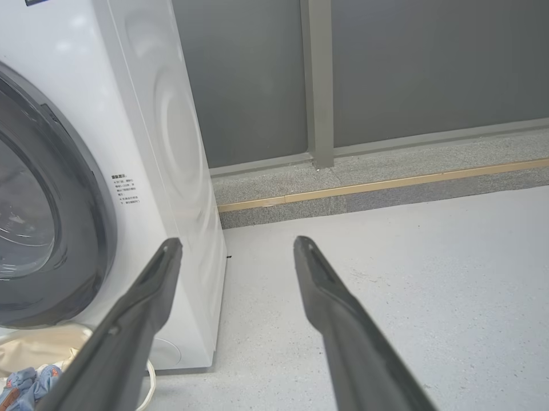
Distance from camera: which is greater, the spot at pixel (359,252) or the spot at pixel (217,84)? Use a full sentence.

Measured from the camera, the farther of the spot at pixel (359,252) and the spot at pixel (217,84) is the spot at pixel (217,84).

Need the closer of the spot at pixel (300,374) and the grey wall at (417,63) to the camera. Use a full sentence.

Comparing the spot at pixel (300,374) with the grey wall at (417,63), the nearer to the camera is the spot at pixel (300,374).

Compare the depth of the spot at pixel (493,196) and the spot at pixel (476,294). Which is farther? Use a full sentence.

Checking the spot at pixel (493,196) against the spot at pixel (476,294), the farther from the camera turns out to be the spot at pixel (493,196).

